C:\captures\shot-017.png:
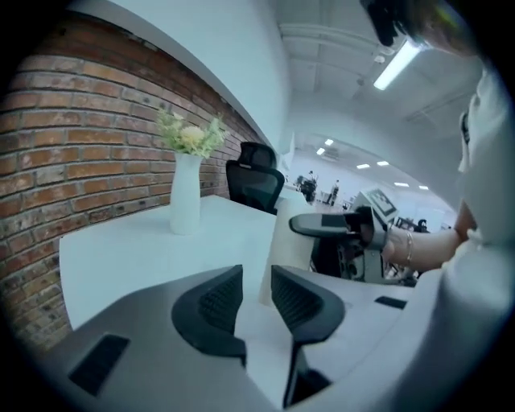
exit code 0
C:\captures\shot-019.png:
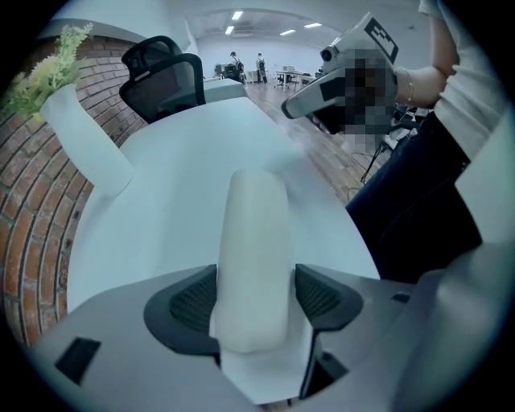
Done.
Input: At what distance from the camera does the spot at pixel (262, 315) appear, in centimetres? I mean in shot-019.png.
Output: 6.9 centimetres
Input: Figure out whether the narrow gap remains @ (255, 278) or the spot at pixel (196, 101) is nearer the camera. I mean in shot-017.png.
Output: the narrow gap remains @ (255, 278)
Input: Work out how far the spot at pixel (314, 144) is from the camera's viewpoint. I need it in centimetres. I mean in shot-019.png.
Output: 153.1 centimetres
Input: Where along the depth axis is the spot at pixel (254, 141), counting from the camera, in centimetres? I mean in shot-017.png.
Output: 153.5 centimetres
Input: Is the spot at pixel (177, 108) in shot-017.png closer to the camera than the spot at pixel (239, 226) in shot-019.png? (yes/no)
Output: no
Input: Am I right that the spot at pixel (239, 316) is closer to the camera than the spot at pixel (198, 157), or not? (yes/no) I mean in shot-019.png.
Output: yes
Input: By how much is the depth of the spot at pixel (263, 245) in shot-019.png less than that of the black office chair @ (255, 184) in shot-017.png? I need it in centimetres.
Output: 74.9 centimetres
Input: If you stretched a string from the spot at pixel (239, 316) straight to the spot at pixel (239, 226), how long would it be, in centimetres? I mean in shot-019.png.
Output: 7.1 centimetres
